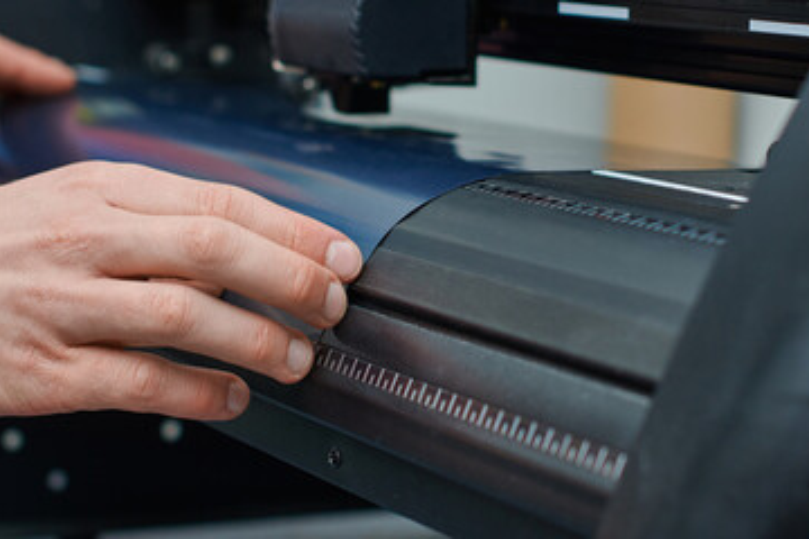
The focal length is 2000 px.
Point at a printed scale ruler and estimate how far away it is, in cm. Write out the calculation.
Pixel: (479, 414)
Opposite edges: (315, 355), (625, 466)
Size in the image = √((625 − 315)² + (466 − 355)²) = 329 px
Physical size ≈ 10.9 cm
Depth = focal length × physical size ÷ size in the image = 2000 × 10.9 ÷ 329 = 66.3 cm
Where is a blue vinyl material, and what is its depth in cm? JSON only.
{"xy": [234, 151], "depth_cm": 90.3}
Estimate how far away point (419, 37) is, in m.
0.870
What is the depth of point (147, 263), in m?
0.716
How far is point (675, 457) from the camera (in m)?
0.591
